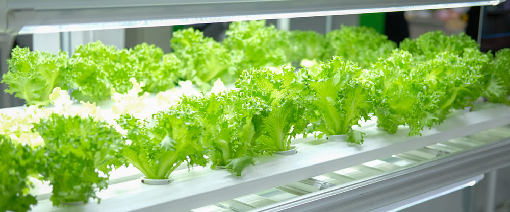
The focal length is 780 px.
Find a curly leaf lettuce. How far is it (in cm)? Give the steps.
Position in the image: (78, 156)
Opposite edges: (76, 201), (79, 117)
Size in pixels = sqrt((79 - 76)^2 + (201 - 117)^2) = 84 px
Physical size ≈ 17.0 cm
Depth = focal length * physical size / size in pixels = 780 * 17.0 / 84 = 157.9 cm
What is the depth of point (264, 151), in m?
2.01
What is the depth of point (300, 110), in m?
1.98
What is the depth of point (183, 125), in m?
1.71
